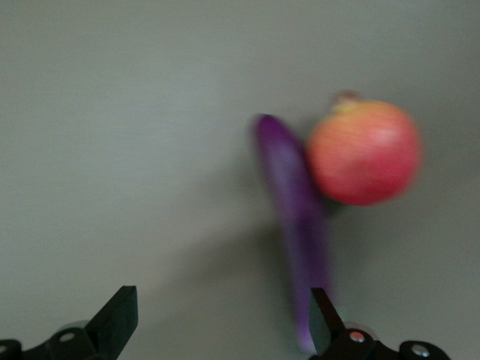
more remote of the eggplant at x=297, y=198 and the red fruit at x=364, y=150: The eggplant
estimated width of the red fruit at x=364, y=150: 3.0 inches
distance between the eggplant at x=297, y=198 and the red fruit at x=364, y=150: 2.3 inches
